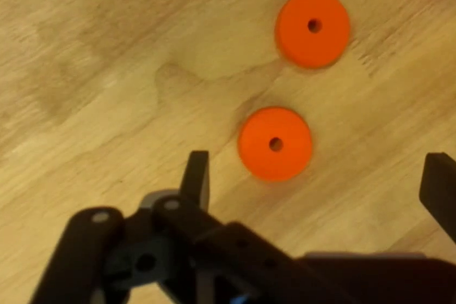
How wide is the orange disk at x=273, y=135 from the gripper's point of view?
3.6 cm.
